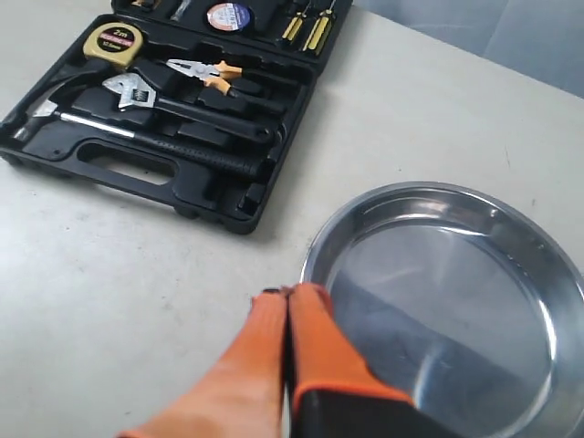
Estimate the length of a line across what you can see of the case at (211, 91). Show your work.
Real span ≈ 26.1 cm
Opposite edges: (69, 48), (300, 119)
Span in the image = √((300 - 69)² + (119 - 48)²) = 242 px
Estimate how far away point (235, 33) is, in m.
0.523
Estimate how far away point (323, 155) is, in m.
0.481
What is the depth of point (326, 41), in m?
0.535
